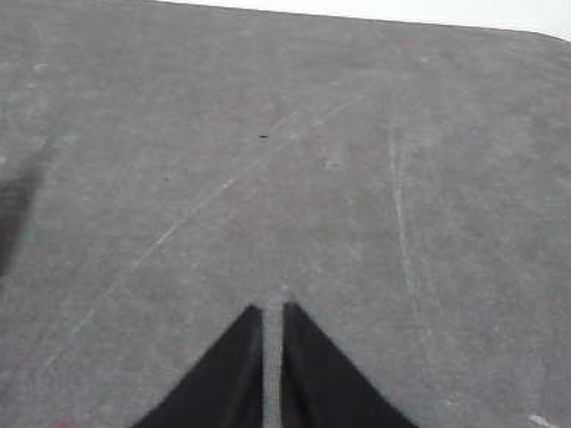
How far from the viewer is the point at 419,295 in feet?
1.12

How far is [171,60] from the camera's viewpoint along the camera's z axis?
556 mm

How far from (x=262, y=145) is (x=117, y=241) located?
141 millimetres

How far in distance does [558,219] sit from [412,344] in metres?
0.17

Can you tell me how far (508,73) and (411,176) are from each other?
0.25 metres

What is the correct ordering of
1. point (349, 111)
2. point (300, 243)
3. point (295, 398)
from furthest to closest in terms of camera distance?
point (349, 111) → point (300, 243) → point (295, 398)

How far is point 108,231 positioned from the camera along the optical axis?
0.35 meters

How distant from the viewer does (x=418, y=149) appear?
475mm

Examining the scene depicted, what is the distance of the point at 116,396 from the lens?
266 mm

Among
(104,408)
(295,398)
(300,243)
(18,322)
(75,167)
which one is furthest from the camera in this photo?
(75,167)

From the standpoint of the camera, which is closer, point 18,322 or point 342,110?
point 18,322

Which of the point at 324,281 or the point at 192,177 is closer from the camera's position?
the point at 324,281

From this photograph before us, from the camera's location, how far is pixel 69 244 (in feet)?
1.11

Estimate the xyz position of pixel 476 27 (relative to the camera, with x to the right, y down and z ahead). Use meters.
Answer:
(0.214, -0.210, 0.733)

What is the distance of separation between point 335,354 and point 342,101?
443 millimetres

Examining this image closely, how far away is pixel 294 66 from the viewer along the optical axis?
581 mm

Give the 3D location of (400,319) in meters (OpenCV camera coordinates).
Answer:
(0.056, 0.051, 0.324)

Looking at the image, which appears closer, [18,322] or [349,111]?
[18,322]

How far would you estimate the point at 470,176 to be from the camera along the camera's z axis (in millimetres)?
451

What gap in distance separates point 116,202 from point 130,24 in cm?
30.8

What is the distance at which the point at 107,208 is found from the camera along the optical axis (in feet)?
1.21

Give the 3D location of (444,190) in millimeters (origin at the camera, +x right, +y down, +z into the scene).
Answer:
(104, -15, 431)

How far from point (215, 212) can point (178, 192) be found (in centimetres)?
2.9
